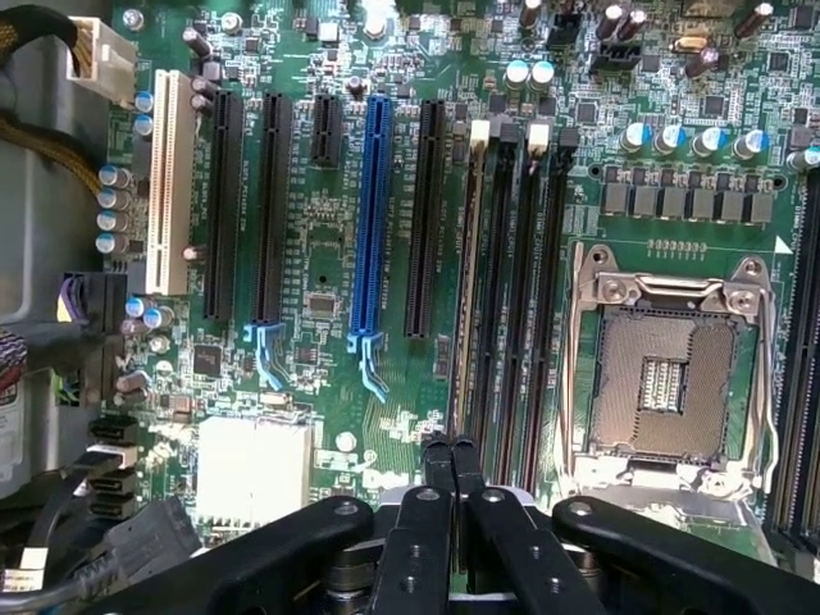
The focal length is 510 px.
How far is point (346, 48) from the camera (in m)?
0.197
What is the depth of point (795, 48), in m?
0.182
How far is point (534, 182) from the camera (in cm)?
18.9
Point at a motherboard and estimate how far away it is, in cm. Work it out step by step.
Location: (514, 224)
Opposite edges: (128, 280), (811, 280)
Apparent size = 811 − 128 = 683 px
Actual size ≈ 26.3 cm
Depth = focal length × actual size ÷ apparent size = 510 × 26.3 ÷ 683 = 19.6 cm
